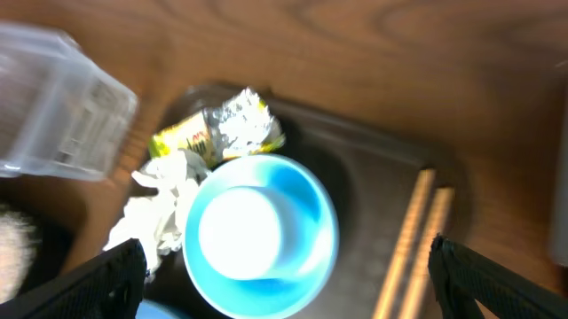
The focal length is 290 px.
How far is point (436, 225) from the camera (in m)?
0.218
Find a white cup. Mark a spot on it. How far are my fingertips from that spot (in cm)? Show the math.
Where the fingertips would meet: at (280, 263), depth: about 9.5 cm
White cup: at (257, 226), depth: about 17.1 cm
Ahead = object depth - fingertip depth = 17.1 - 9.5 = 7.6 cm
Right of the fingertips: about -1.4 cm
Down from the fingertips: about 0.6 cm
Straight-line distance = sqrt(ahead^2 + right^2 + down^2) = sqrt(7.6^2 + (-1.4)^2 + 0.6^2) = 7.8 cm
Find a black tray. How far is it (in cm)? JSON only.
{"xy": [374, 160], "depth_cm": 24.8}
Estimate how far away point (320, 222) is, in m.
0.206
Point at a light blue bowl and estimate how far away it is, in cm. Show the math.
Position in the image: (261, 298)
Edge pixels: (185, 237), (337, 237)
Apparent span = 337 - 185 = 152 px
Actual span: about 11.5 cm
Distance = focal length * actual span / apparent span = 290 * 11.5 / 152 = 21.9 cm
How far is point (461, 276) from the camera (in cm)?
7.2
